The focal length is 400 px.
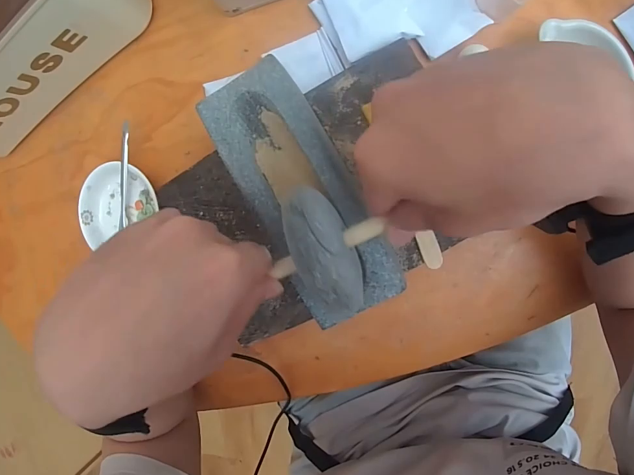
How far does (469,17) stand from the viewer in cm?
26.5

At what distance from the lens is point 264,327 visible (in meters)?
0.310

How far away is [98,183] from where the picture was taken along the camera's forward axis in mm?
334

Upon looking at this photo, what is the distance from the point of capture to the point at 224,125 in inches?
9.20

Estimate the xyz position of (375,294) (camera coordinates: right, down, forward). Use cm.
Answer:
(3.5, 3.5, 24.0)

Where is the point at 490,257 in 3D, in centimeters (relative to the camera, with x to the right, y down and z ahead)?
(14.4, 1.9, 30.9)

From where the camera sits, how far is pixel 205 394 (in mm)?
370

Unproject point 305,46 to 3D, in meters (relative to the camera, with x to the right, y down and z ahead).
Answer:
(-0.009, -0.154, 0.296)

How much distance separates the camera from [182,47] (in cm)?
31.6

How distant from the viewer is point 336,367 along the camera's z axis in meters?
0.348

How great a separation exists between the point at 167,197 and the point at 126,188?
0.061 metres

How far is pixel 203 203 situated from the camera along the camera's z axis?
298 millimetres

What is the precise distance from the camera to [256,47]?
309mm
